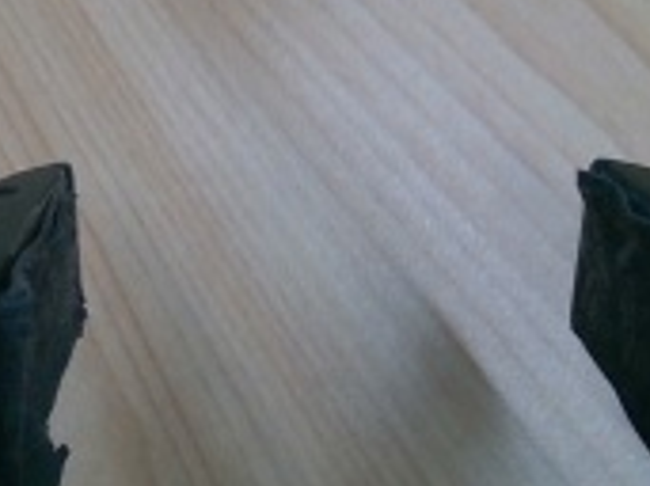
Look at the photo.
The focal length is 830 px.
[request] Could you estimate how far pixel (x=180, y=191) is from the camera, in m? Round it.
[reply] 0.13
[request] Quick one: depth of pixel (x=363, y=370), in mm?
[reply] 124
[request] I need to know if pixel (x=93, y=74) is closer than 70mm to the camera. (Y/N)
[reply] N
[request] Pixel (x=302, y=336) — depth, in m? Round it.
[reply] 0.12
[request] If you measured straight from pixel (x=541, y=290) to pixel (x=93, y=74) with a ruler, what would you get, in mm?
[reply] 80
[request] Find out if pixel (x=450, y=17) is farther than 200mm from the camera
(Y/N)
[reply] N
